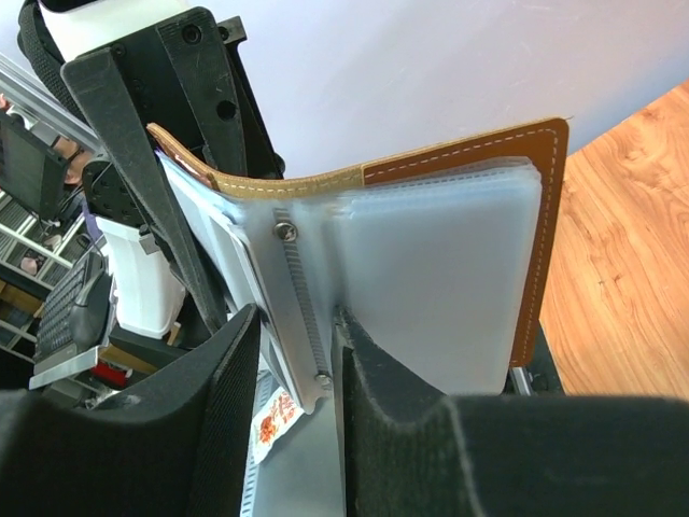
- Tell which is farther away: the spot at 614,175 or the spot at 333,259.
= spot at 614,175
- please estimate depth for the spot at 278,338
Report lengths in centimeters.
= 15.0
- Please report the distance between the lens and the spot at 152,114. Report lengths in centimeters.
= 17.9
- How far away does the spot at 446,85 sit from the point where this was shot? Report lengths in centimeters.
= 60.3
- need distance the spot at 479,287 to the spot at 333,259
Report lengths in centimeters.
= 4.7
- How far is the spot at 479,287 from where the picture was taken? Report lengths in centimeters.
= 14.4
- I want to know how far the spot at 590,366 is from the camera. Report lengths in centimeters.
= 45.3
